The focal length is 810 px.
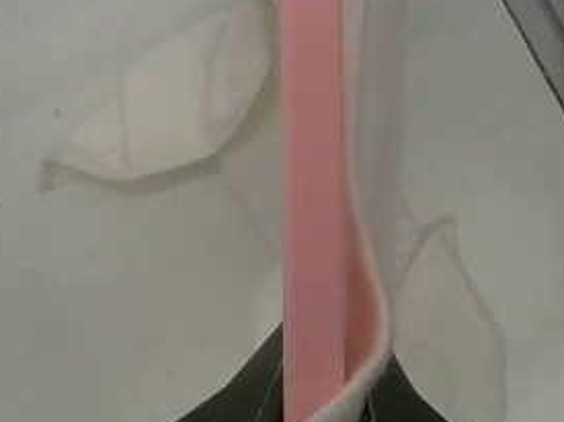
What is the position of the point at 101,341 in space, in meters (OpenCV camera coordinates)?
(-0.118, 0.087, 0.543)

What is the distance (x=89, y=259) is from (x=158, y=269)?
4.9 cm

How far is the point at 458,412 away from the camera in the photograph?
49.8 centimetres

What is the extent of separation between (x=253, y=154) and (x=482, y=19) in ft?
0.63

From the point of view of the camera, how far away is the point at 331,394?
0.09 meters

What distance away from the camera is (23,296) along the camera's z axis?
21.96 inches

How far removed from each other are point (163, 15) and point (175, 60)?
0.04 metres

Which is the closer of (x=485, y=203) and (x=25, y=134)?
(x=485, y=203)

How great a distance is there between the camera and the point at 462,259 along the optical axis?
1.738 feet

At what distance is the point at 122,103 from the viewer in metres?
0.59

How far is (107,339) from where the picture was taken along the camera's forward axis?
54.3 centimetres

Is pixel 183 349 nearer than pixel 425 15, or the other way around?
pixel 183 349

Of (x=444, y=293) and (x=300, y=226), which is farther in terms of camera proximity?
(x=444, y=293)

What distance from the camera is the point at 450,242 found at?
53.1 centimetres

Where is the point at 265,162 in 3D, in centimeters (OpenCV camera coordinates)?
(-1.0, -3.3, 56.4)

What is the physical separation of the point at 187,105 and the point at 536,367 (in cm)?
30.0

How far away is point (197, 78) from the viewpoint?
0.59 metres

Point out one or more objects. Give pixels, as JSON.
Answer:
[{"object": "pink hanger", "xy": [316, 58]}]
